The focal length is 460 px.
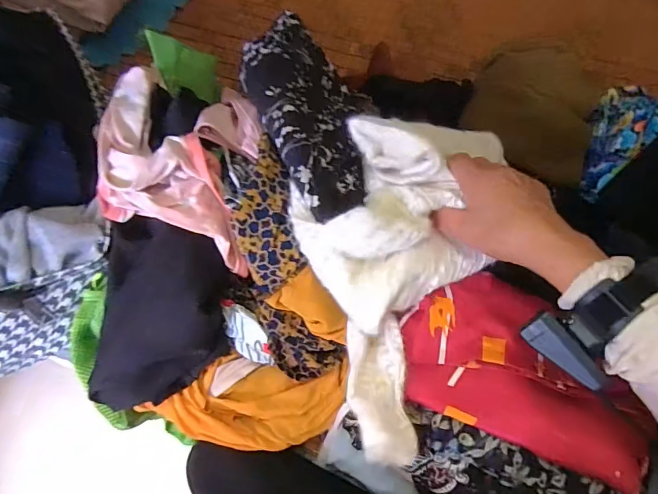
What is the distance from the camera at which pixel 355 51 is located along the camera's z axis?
0.913 m

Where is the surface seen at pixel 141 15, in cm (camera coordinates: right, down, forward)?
(-39.4, -48.5, 96.1)

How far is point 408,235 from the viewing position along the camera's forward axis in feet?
1.389

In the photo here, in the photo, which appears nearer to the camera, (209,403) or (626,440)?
(626,440)

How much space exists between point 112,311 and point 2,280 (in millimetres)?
111

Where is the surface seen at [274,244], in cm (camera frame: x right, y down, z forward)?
(-5.2, -0.2, 43.4)

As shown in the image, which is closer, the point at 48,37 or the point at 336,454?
the point at 336,454

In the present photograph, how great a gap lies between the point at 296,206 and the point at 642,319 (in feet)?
0.948

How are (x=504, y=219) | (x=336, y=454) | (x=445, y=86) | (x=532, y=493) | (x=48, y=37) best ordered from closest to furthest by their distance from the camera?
(x=504, y=219), (x=532, y=493), (x=336, y=454), (x=48, y=37), (x=445, y=86)

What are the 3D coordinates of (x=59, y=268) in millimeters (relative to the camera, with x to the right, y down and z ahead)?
(-278, 22, 472)

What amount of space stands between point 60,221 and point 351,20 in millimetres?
719

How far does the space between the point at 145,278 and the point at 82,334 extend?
10.5cm

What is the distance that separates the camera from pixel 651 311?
1.035 feet

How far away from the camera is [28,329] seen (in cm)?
51.5

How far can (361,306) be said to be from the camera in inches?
16.61

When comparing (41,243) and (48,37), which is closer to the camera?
(41,243)

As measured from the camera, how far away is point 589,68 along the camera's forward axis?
841 millimetres

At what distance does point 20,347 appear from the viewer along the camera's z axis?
1.789ft

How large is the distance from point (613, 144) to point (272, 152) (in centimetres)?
47.1

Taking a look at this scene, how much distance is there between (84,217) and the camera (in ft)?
1.613

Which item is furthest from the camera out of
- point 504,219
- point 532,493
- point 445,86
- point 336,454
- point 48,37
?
point 445,86

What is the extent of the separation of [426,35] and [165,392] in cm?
80.3

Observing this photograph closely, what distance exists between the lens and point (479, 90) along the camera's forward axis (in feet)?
2.345
